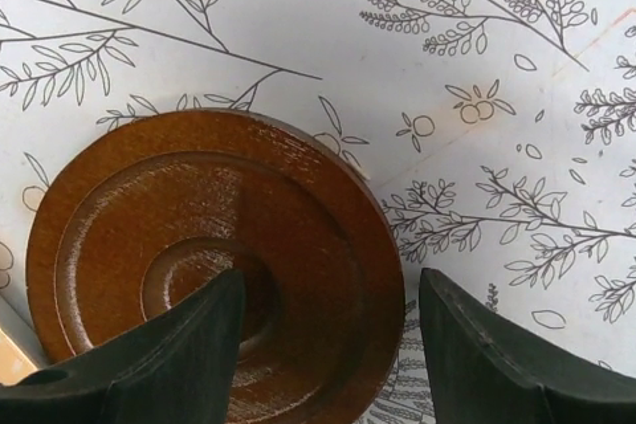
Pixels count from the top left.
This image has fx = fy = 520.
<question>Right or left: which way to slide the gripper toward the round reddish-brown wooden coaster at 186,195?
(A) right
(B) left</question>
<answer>B</answer>
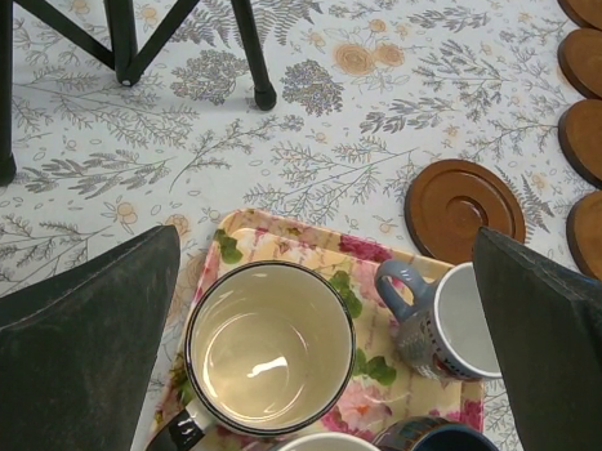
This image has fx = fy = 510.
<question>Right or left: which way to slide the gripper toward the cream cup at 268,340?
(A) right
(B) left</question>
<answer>B</answer>
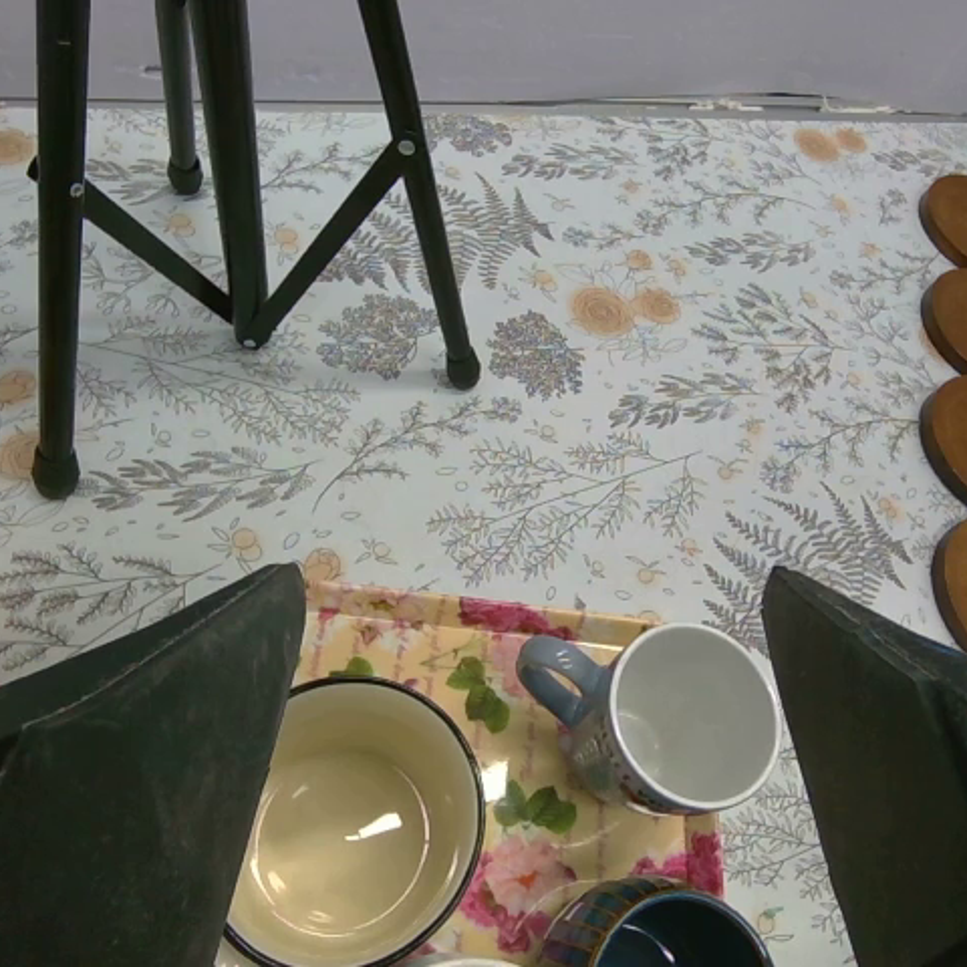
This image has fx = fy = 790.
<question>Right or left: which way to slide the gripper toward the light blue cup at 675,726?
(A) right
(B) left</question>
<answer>A</answer>
